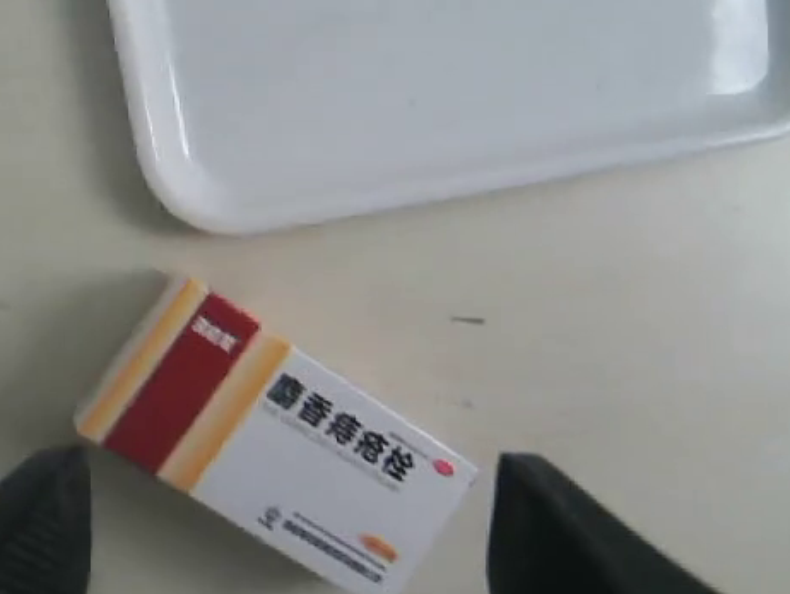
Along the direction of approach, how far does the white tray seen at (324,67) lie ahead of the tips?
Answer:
approximately 19.6 cm
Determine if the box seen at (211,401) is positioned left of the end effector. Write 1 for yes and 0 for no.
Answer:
1
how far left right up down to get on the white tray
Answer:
right: 0.9 cm, up: 4.1 cm
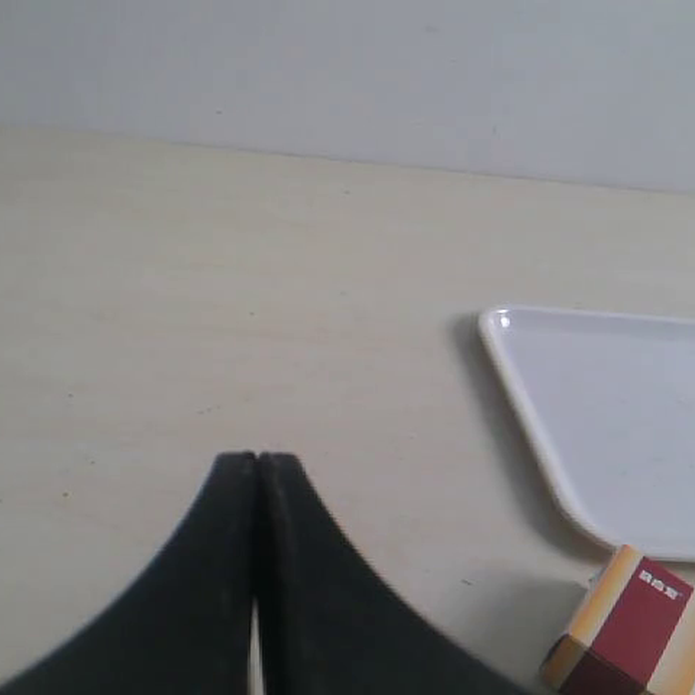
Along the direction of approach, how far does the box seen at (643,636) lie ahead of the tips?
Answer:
approximately 10.1 cm
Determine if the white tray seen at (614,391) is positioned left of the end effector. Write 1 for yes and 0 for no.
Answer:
0
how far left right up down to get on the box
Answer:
right: 13.8 cm, down: 12.7 cm
